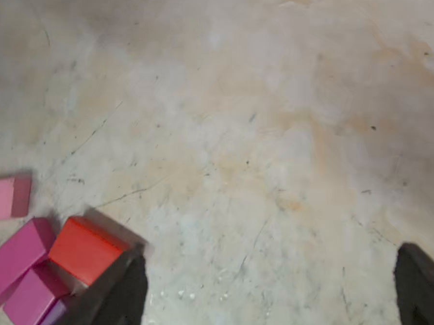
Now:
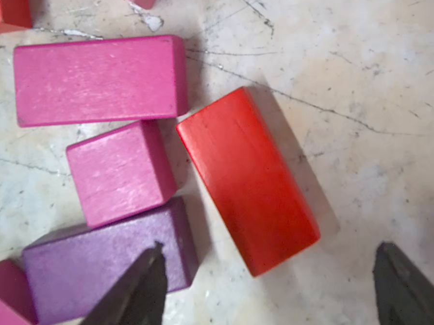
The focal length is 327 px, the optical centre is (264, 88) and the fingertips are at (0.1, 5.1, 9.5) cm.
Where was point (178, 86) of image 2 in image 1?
[45, 238]
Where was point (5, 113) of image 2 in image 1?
out of view
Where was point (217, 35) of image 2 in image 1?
[60, 203]
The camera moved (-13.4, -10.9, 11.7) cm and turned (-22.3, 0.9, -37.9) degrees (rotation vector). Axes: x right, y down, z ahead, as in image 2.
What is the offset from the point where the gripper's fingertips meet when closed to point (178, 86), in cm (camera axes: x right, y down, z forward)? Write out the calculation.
In image 1: (45, 238)
Lens distortion: small
Corrected for the turn = (45, 238) rotated by (22.3, -0.9, 37.9) degrees = (35, -52)
Disparity in x = 35 - 178 = -143 px
Pixels from centre = 35 - 264 = -229 px
Depth = (focal length * move right - pixels from centre * move ahead) / disparity = (327 * (-13.4) - (-229) * 11.7) / (-143) = (-4381.8 - (-2679.3)) / (-143) = -1702.5 / (-143) = 11.9 cm
Right of the camera = (x - centre x) * depth / focal length = (178 - 264) * 11.9 / 327 = -3.1 cm
Down from the camera = (y - centre y) * depth / focal length = (86 - 88) * 11.9 / 327 = -0.1 cm
Offset = (right, down, depth) - fingertips = (-3.1, -0.1, 11.9) - (0.1, 5.1, 9.5) = (-3.2, -5.2, 2.4) cm
Between the fingers? no
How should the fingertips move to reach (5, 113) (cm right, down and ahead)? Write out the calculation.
In image 1: out of view, so can't triangulate
Depth ≈ 13.8 cm
Right of the camera = (x - centre x) * depth / focal length = (5 - 264) * 13.8 / 327 = -10.9 cm
Down from the camera = (y - centre y) * depth / focal length = (113 - 88) * 13.8 / 327 = 1.1 cm
Offset = (right, down, depth) - fingertips = (-10.9, 1.1, 13.8) - (0.1, 5.1, 9.5) = (-11.0, -4.0, 4.3) cm
Between the fingers? no
